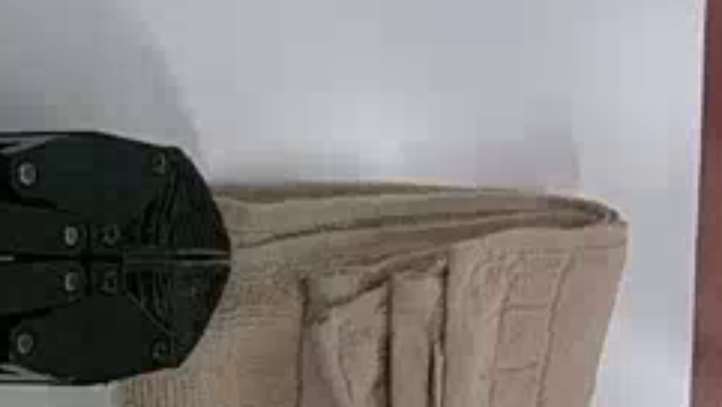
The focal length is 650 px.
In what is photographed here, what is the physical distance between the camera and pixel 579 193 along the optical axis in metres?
0.351

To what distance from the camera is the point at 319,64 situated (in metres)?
0.232

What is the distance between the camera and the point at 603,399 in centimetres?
42.3

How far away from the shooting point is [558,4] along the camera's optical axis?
1.004 ft

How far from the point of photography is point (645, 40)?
1.184ft

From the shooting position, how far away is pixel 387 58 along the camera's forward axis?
0.817 feet

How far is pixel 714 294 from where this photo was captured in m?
2.826

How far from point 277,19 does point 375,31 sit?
40 mm

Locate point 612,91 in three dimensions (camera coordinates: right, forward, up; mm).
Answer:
(140, 351, 62)

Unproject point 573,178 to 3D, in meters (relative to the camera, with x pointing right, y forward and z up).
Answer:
(0.116, 0.345, 0.014)

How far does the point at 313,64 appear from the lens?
0.231 m

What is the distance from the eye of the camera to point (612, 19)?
33.7 cm

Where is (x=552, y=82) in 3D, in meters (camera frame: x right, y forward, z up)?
(0.094, 0.315, 0.060)
